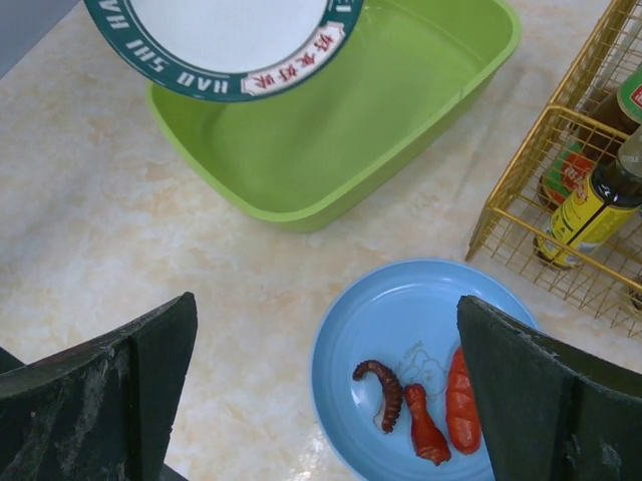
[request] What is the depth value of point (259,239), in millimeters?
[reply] 461 millimeters.
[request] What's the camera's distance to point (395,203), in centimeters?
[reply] 45 centimeters.
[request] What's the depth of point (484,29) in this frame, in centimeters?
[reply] 47 centimeters.
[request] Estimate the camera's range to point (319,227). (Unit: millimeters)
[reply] 431 millimeters.
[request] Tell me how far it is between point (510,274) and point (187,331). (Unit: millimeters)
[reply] 346 millimeters.
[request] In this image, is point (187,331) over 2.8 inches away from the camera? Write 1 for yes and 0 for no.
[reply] 1
